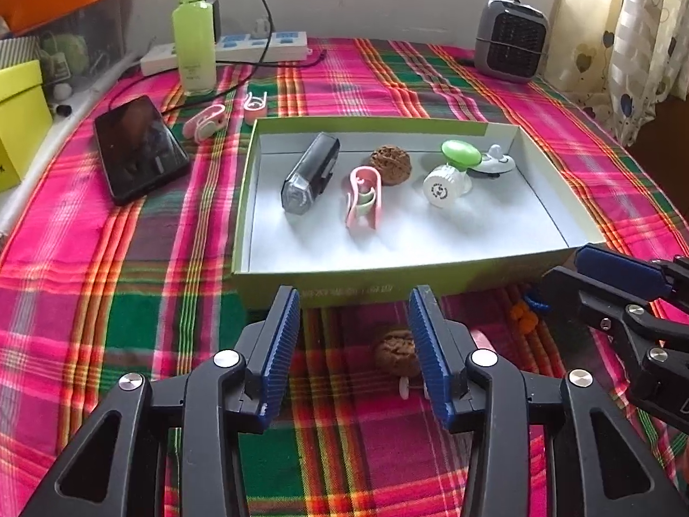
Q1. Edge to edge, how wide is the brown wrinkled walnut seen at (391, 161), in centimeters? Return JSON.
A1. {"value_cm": 2.5}

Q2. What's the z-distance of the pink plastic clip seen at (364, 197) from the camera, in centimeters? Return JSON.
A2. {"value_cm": 22.6}

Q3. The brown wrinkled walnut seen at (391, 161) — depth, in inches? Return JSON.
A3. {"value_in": 9.4}

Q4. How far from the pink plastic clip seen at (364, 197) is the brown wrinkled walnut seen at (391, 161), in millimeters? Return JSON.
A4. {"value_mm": 35}

